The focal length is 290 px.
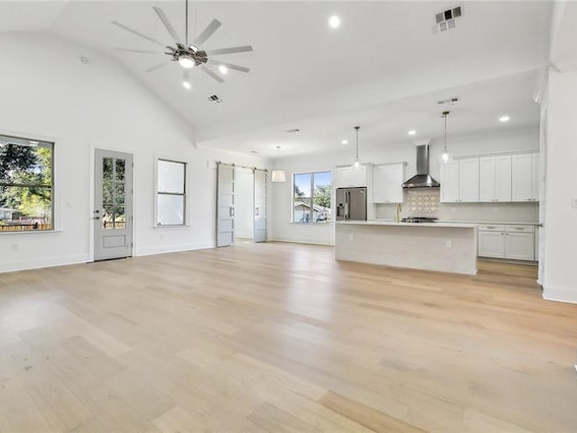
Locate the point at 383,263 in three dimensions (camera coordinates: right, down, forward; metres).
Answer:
(1.91, 0.95, 5.92)

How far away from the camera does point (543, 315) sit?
305 cm

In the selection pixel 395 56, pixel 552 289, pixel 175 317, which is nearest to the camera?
pixel 175 317

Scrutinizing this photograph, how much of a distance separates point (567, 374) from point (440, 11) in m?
4.04

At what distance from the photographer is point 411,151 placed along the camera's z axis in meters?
7.95

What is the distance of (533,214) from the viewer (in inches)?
257

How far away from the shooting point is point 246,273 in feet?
16.3

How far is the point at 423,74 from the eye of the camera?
4637mm

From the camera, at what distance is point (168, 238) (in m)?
7.58

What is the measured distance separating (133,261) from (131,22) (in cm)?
450

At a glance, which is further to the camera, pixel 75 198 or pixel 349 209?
pixel 349 209

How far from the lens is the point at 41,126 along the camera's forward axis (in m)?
5.45

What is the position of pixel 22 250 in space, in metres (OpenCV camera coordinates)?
(-4.80, 0.62, 5.26)

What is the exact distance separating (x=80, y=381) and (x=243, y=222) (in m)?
10.2

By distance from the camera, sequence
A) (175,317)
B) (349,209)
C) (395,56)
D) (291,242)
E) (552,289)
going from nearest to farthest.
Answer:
(175,317)
(552,289)
(395,56)
(349,209)
(291,242)

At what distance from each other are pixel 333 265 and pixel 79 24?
6.50m

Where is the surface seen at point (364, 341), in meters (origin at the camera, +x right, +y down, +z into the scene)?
(0.62, 1.02, 2.41)

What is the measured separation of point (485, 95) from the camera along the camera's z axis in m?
4.75

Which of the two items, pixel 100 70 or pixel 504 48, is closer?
pixel 504 48

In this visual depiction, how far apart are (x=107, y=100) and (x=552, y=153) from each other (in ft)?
25.9

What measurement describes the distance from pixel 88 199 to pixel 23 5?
3313 mm

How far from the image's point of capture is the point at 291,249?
8305 millimetres

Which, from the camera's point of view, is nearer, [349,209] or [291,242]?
[349,209]
